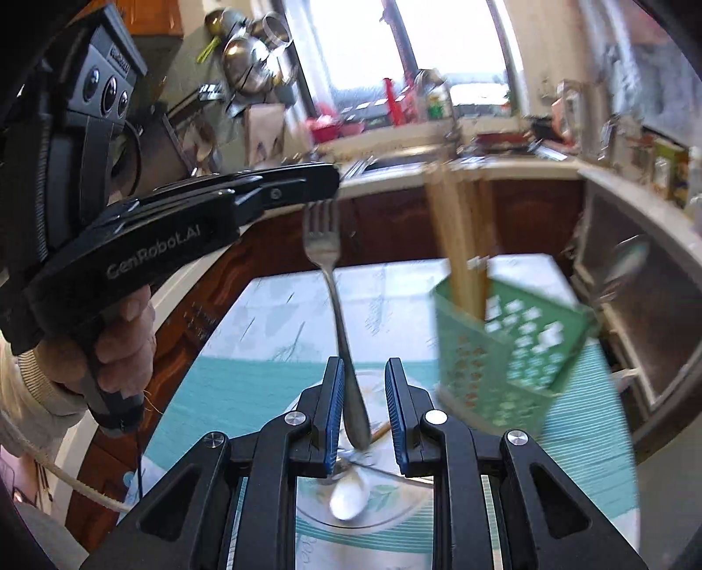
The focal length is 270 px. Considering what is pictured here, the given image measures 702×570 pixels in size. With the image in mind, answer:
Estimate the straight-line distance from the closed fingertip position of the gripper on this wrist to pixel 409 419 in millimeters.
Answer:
53

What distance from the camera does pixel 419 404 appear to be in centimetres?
8.5

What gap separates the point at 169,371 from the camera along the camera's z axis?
18.33 inches

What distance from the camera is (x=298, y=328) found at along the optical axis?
0.377 metres

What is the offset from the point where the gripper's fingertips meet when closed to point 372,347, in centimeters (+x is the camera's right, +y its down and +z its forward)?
(1.1, 1.6, 19.0)

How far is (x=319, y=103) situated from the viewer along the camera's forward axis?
1117 millimetres

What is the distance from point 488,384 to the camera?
189 millimetres

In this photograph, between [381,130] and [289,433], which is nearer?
[289,433]

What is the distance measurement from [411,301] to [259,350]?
8.65 inches

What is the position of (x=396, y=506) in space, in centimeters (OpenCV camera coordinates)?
(2.8, 16.3, 17.3)

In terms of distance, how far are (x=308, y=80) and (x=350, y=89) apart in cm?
22.5

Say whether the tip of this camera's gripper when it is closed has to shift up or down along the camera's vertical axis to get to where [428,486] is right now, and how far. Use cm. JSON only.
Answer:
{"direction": "down", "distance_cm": 11.3}

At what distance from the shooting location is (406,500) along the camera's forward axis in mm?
175

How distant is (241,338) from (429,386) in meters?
0.285

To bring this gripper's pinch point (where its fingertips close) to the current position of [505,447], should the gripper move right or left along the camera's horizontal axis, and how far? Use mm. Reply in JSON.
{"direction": "right", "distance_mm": 37}

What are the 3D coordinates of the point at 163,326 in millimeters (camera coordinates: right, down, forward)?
(-420, 52, 467)

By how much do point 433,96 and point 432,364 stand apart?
1.169 m

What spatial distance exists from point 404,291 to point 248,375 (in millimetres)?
243

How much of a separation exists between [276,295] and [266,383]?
0.190 metres

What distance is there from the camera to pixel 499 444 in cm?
6.2

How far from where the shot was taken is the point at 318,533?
16.2 centimetres

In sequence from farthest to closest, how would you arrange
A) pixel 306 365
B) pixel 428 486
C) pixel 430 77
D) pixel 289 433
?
pixel 430 77
pixel 306 365
pixel 428 486
pixel 289 433

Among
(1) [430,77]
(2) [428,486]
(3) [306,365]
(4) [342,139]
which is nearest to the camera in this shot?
(2) [428,486]

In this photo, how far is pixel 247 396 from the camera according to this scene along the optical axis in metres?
0.298

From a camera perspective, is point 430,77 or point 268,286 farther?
point 430,77

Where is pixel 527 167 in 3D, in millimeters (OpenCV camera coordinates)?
(442, -360, 565)

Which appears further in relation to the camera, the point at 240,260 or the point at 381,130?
the point at 381,130
